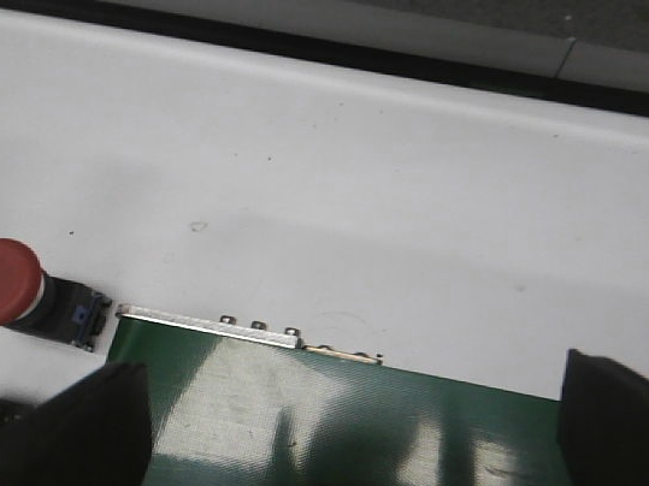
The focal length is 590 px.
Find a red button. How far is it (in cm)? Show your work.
Location: (5, 270)
Opposite edges: (5, 238), (5, 324)
Span in the image = 324 - 238 = 86 px
Real span ≈ 3.5 cm
Distance from the camera = focal length × real span / span in the image = 590 × 3.5 / 86 = 24.0 cm
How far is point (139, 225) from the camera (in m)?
0.327
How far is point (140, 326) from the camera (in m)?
0.239
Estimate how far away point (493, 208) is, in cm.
32.8
